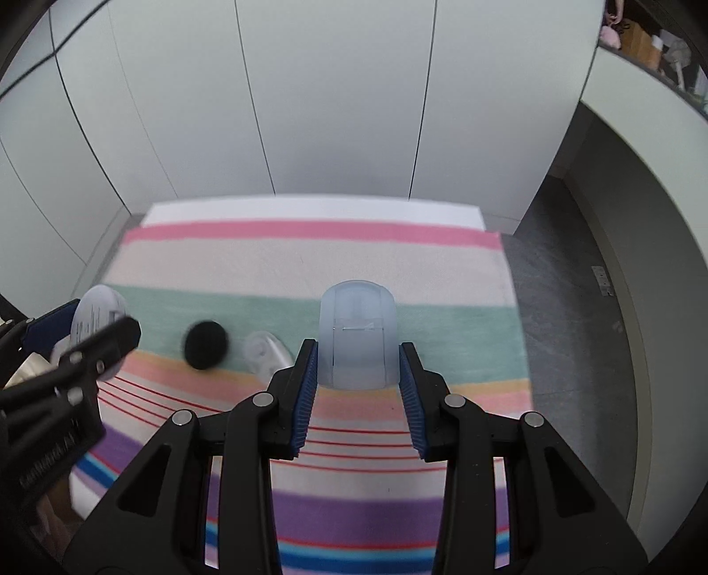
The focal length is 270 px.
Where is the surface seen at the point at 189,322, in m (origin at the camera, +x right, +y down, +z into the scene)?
(-0.188, 0.049, 0.266)

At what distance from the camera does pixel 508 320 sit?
268 mm

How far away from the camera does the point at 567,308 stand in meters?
0.760

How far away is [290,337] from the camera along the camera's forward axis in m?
0.261

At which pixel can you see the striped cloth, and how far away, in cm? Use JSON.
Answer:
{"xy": [310, 261], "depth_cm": 31.0}

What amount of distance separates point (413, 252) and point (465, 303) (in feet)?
0.283

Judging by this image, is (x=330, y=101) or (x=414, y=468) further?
(x=330, y=101)

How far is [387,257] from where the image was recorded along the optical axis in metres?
0.312

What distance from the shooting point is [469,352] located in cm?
25.0

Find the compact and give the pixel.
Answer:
(95, 319)

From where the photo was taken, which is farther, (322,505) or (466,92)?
(466,92)

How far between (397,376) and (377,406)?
0.398 ft

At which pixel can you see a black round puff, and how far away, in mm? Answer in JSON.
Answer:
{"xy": [206, 345], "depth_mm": 243}

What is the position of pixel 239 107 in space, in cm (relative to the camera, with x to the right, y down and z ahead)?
(-33.4, -49.3, 61.9)

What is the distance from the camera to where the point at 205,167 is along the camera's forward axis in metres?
0.810

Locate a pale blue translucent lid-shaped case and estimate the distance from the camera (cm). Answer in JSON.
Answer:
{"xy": [359, 339], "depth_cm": 13.4}

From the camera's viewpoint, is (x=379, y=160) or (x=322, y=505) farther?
(x=379, y=160)

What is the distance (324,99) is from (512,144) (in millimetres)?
542

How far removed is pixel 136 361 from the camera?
234 mm

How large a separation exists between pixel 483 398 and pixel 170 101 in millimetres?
1031

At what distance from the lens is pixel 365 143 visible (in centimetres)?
71.0

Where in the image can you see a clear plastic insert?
(266, 350)
